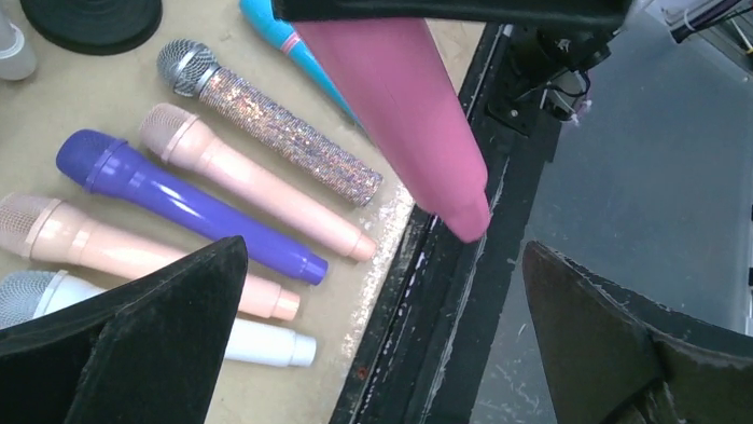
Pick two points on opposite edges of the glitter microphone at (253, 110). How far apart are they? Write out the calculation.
Real span ~ 22.7 cm
Endpoints: (161, 49), (374, 191)
Span in pixels = sqrt((374 - 161)**2 + (191 - 49)**2) = 256 px
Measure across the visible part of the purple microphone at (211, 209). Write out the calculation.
Real span ~ 21.3 cm
Endpoints: (61, 147), (313, 252)
Span in pixels = sqrt((313 - 61)**2 + (252 - 147)**2) = 273 px
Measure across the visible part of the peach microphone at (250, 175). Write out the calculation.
Real span ~ 22.0 cm
Endpoints: (145, 120), (368, 237)
Span in pixels = sqrt((368 - 145)**2 + (237 - 120)**2) = 252 px
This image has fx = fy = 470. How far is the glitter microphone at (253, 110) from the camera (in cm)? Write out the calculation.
Distance = focal length * real span / span in pixels = 470 * 22.7 / 256 = 41.7 cm
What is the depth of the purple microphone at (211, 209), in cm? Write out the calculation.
Distance = focal length * real span / span in pixels = 470 * 21.3 / 273 = 36.7 cm
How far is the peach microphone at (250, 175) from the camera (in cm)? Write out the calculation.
Distance = focal length * real span / span in pixels = 470 * 22.0 / 252 = 41.0 cm
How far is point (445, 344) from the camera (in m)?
0.476
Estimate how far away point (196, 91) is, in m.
0.412
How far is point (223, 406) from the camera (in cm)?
38.2
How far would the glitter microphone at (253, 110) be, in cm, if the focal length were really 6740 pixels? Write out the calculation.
Distance = focal length * real span / span in pixels = 6740 * 22.7 / 256 = 597.6 cm
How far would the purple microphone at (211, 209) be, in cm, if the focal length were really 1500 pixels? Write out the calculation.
Distance = focal length * real span / span in pixels = 1500 * 21.3 / 273 = 117.0 cm
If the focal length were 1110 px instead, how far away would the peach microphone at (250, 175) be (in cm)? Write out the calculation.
Distance = focal length * real span / span in pixels = 1110 * 22.0 / 252 = 96.9 cm
